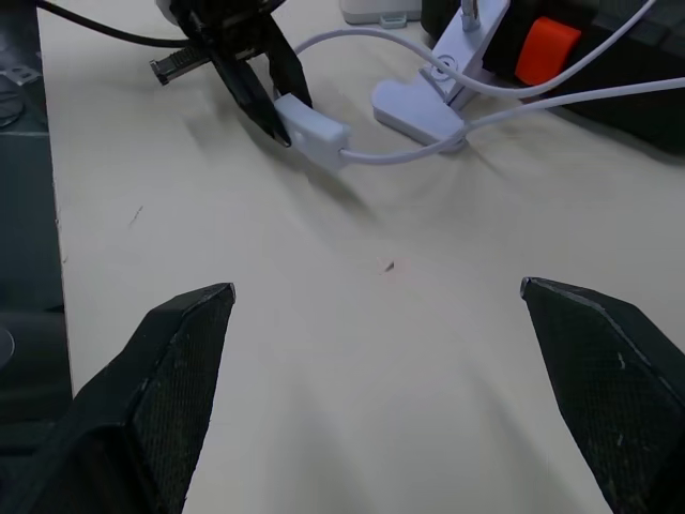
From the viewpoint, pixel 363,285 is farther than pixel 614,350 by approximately 16.1 cm.
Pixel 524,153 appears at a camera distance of 28.8 cm.
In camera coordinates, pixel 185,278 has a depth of 23.4 cm.
